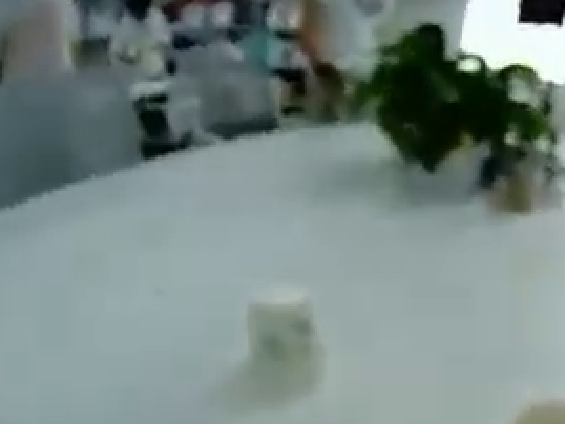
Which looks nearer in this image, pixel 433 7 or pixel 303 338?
pixel 303 338

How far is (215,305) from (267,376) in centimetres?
13.5

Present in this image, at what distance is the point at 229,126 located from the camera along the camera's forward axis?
262.4 cm

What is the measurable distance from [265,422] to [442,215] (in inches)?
20.31

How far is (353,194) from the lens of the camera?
811 millimetres

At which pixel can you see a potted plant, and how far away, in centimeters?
(461, 106), 69.9 centimeters

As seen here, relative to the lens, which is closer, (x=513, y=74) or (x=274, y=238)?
(x=274, y=238)

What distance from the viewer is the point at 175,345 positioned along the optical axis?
425mm

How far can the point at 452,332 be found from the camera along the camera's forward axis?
0.418 metres

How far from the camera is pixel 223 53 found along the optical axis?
264.1 cm

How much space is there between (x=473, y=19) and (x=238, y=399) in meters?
5.801

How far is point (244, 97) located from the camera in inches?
105.22

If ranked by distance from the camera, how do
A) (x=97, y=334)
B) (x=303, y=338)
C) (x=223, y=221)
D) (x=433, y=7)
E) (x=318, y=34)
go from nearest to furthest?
(x=303, y=338), (x=97, y=334), (x=223, y=221), (x=318, y=34), (x=433, y=7)

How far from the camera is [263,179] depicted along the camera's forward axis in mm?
902

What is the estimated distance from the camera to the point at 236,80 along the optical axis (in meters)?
2.655

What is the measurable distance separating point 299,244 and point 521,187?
0.434 metres

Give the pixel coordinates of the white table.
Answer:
[51, 389]

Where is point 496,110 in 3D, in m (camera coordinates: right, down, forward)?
(0.355, -0.189, 0.702)

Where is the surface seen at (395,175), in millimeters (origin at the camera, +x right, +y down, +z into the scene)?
(237, -79, 929)

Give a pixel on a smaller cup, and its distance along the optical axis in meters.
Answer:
(282,330), 0.334 meters
